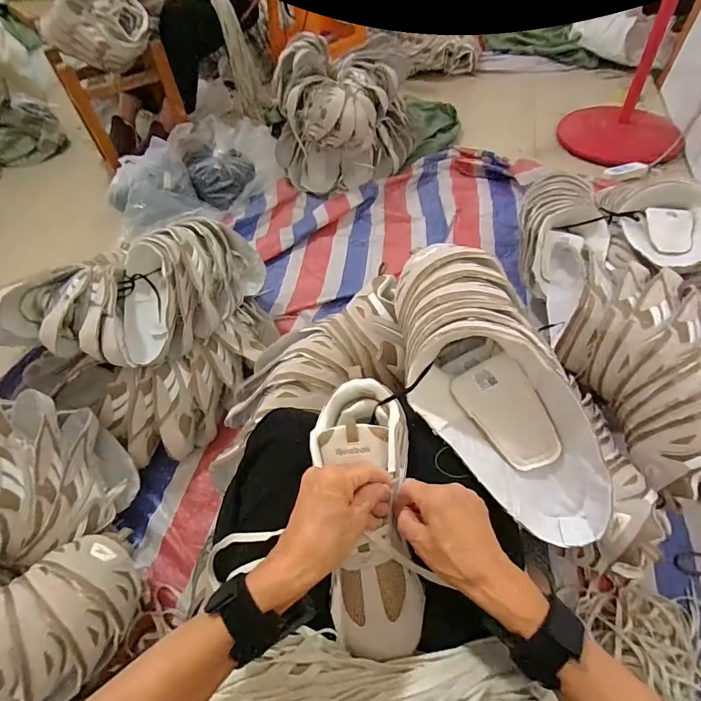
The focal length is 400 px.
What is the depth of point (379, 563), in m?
0.375
